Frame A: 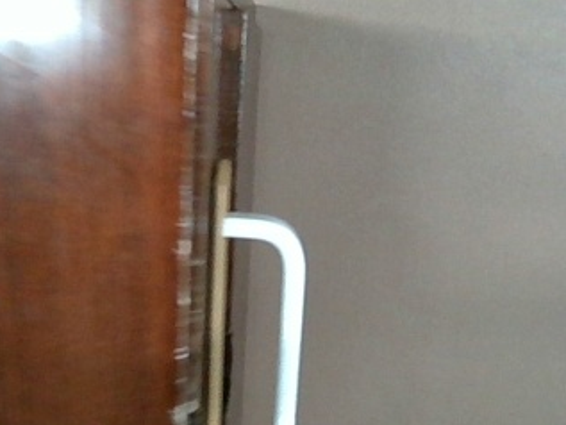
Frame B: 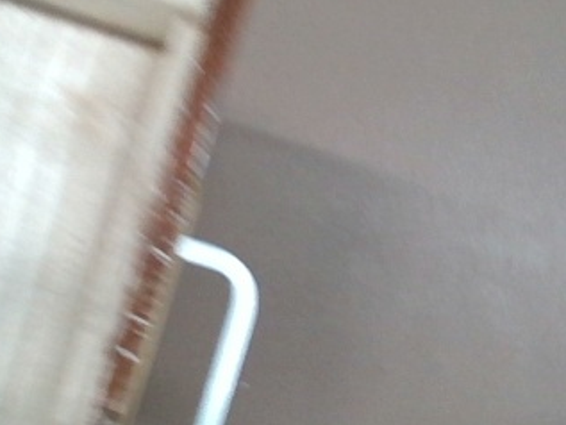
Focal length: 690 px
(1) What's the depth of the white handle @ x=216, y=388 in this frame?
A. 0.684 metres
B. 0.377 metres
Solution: B
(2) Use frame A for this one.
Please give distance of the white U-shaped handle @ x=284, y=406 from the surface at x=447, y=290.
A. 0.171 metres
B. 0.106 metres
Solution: A
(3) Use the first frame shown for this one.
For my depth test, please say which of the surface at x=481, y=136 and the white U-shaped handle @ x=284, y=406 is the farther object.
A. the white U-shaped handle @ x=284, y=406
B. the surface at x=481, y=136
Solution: B
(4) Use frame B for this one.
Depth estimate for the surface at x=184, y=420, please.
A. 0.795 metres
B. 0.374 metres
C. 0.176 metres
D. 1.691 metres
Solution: B
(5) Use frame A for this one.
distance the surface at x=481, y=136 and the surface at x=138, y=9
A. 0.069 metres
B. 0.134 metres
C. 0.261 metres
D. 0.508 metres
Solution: C
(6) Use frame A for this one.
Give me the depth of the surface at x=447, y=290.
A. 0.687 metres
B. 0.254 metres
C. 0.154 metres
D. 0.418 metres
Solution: D
